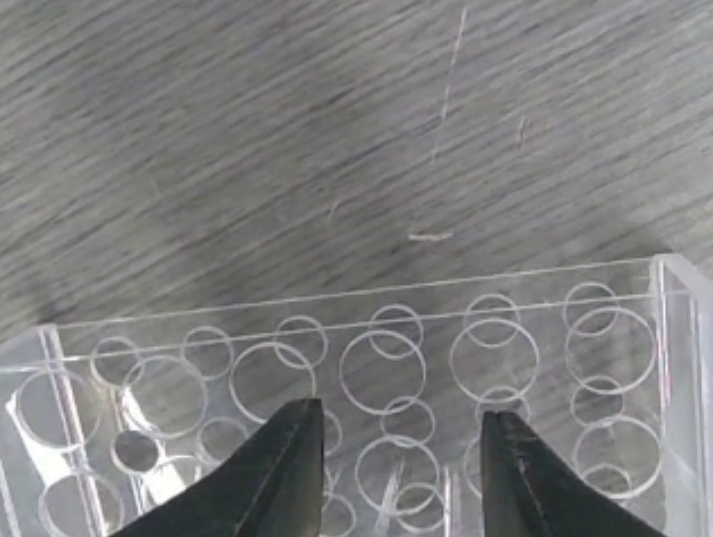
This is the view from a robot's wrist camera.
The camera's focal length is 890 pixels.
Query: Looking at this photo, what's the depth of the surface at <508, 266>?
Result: Approx. 17.3 cm
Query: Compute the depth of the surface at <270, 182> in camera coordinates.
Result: Approx. 17.5 cm
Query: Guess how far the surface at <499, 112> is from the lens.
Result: Approx. 16.8 cm
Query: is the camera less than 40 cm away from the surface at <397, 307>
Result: Yes
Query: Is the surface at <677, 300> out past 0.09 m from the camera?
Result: Yes
